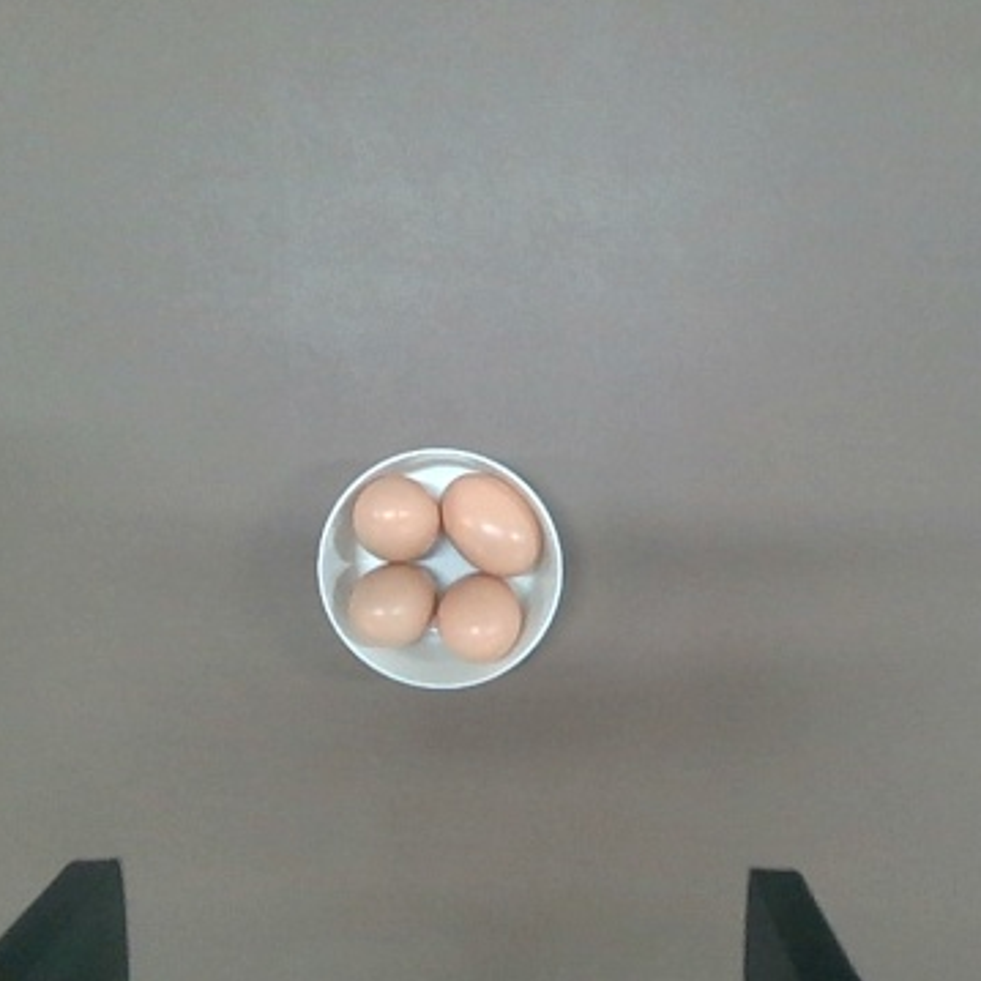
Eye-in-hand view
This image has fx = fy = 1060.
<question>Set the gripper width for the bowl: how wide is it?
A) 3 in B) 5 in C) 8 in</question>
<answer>B</answer>
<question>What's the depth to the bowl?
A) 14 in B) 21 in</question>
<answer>B</answer>
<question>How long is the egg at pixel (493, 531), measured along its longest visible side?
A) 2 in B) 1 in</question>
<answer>A</answer>
